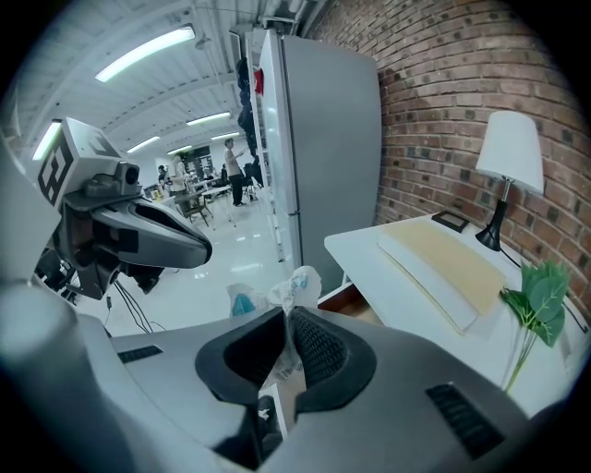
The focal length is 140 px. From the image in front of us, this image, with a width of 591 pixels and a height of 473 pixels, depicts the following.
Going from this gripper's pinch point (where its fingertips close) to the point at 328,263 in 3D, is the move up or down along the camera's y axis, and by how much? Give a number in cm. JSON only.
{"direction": "down", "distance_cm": 11.7}

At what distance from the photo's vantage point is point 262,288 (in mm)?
1137

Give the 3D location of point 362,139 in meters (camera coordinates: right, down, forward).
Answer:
(0.332, -0.471, 0.557)

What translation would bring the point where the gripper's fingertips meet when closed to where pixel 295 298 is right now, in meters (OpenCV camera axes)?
(0.009, 0.000, 0.008)

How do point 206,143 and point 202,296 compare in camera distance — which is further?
point 206,143

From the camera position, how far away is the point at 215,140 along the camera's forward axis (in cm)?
293.7

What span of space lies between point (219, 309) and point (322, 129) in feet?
4.395

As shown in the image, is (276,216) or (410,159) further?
(276,216)

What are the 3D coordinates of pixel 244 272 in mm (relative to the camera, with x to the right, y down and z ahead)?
(-490, 353, 1315)

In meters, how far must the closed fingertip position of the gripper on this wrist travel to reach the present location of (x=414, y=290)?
0.204

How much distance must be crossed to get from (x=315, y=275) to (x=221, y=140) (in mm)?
4280

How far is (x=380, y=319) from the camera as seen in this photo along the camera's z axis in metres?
0.150

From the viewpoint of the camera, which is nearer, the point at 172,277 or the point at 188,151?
the point at 172,277

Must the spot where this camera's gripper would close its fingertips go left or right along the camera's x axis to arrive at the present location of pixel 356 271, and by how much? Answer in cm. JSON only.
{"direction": "right", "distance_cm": 11.7}

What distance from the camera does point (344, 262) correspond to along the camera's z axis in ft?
0.824

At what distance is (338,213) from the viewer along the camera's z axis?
2.351 ft

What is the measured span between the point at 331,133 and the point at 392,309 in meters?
0.652

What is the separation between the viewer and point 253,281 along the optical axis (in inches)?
47.93

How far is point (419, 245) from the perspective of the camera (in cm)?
19.4

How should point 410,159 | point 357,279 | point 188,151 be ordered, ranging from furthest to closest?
point 188,151 > point 410,159 > point 357,279

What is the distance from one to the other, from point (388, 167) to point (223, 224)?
8.301ft

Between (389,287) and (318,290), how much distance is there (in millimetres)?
142

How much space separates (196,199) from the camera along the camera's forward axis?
2238 millimetres

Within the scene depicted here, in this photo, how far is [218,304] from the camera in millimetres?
1009

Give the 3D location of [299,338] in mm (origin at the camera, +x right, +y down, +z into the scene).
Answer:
(4, 78, 94)

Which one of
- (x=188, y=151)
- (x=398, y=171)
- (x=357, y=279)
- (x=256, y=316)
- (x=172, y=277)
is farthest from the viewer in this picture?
(x=188, y=151)

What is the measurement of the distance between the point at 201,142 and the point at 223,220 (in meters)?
2.381
